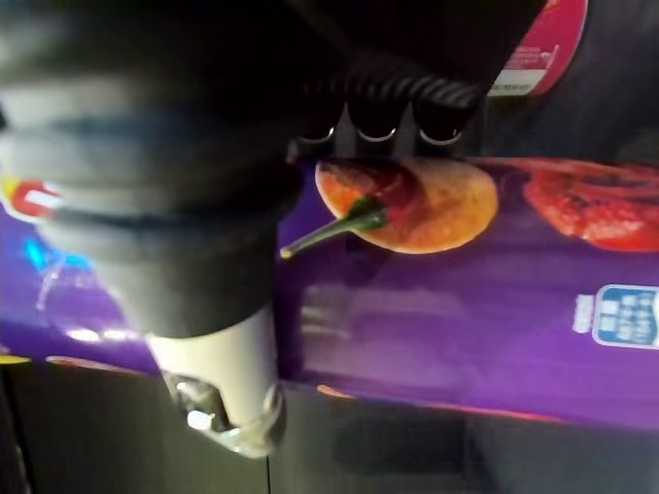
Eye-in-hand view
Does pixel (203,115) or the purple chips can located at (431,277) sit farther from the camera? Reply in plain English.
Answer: When pixel (203,115) and the purple chips can located at (431,277) are compared by camera distance, the farther is the purple chips can located at (431,277).
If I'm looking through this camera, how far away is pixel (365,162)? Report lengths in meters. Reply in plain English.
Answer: Seen from the camera, pixel (365,162) lies at a depth of 0.094 meters.
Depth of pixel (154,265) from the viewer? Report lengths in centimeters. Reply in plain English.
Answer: The z-distance from the camera to pixel (154,265) is 5.3 centimeters.
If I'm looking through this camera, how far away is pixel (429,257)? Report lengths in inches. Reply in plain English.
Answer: Along the camera's viewing axis, pixel (429,257) is 3.2 inches out.
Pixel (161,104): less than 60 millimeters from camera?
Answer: Yep
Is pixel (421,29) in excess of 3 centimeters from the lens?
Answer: Yep
